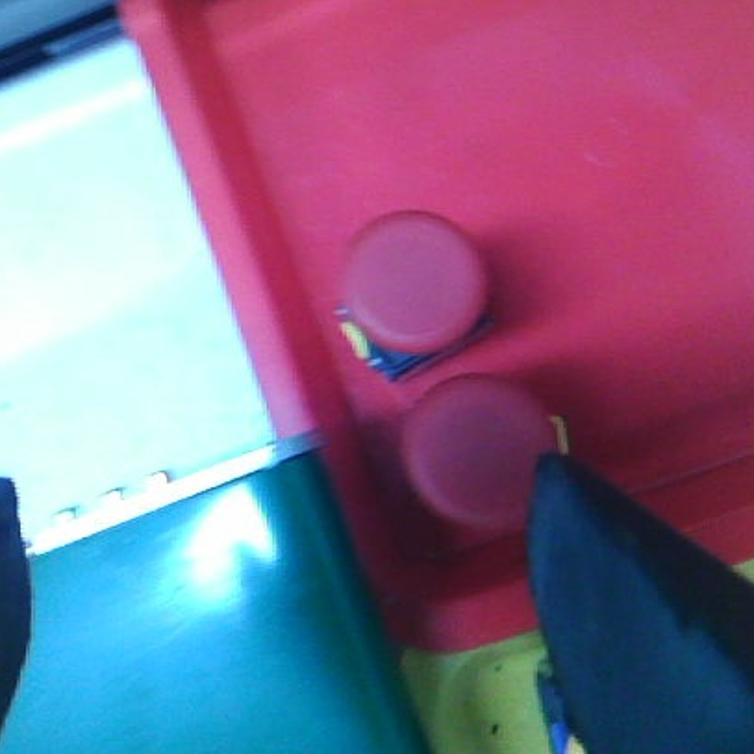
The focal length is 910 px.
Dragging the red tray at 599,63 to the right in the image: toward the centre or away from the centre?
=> away from the centre
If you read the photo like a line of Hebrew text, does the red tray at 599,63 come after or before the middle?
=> before
